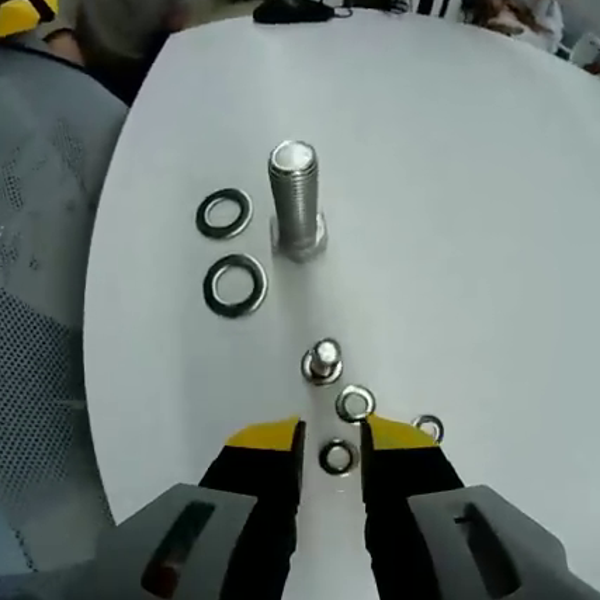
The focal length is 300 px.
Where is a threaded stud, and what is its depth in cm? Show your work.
Position in the image: (295, 208)
Edge pixels: (274, 203), (317, 199)
Size in pixels = sqrt((317 - 274)^2 + (203 - 199)^2) = 43 px
Real size: about 1.9 cm
Depth = focal length * real size / size in pixels = 300 * 1.9 / 43 = 13.3 cm
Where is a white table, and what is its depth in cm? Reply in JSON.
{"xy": [509, 204], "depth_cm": 18.3}
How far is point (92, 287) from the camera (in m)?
0.161
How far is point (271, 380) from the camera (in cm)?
14.5
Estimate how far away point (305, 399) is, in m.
0.141
